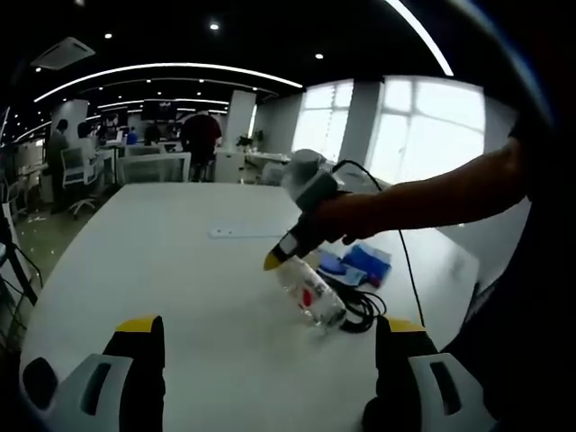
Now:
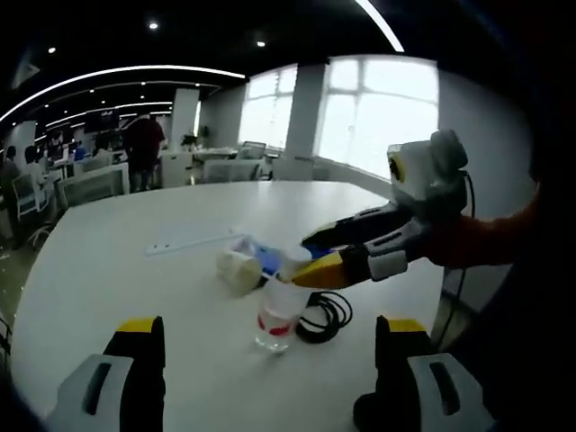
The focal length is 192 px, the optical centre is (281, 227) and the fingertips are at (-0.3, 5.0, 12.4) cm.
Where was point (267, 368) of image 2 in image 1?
[299, 356]
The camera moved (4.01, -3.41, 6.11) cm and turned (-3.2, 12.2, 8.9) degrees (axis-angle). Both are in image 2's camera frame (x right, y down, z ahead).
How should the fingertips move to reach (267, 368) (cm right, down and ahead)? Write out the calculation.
Match in image 1: (299, 356)
Lens distortion: too large to triangulate
Estimated depth ≈ 22.2 cm
Right of the camera ≈ -1.9 cm
Down from the camera ≈ 20.4 cm
Offset = (right, down, depth) − fingertips = (-1.9, 20.4, 22.2) − (-0.3, 5.0, 12.4) = (-1.6, 15.4, 9.8) cm
Between the fingers? no
